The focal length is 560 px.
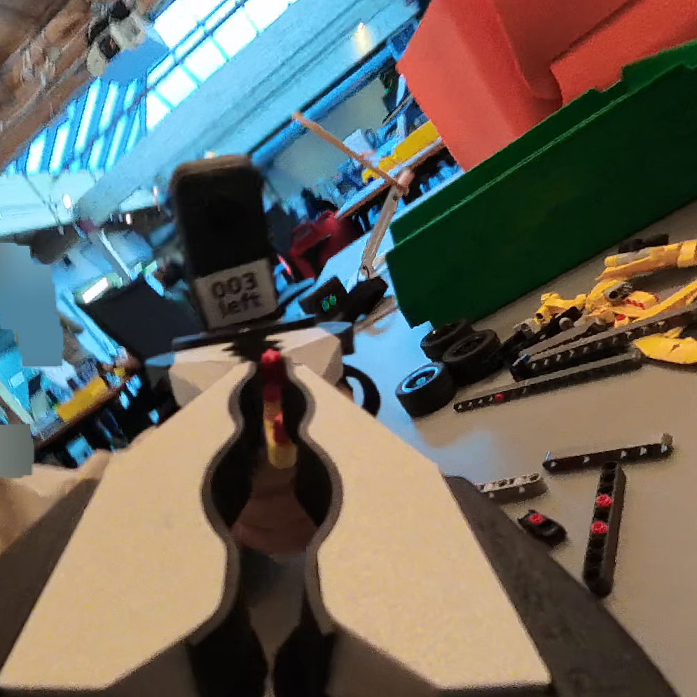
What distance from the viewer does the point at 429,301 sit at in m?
0.545

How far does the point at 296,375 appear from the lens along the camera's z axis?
0.409ft

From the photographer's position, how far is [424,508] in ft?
0.290

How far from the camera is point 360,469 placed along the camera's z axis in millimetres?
96

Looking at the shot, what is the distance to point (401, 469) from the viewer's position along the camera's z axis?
0.097m

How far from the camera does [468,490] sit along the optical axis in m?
0.093

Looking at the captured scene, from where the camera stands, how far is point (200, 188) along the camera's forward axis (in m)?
0.274

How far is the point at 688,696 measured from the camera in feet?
0.533

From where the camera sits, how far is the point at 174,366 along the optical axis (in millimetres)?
203
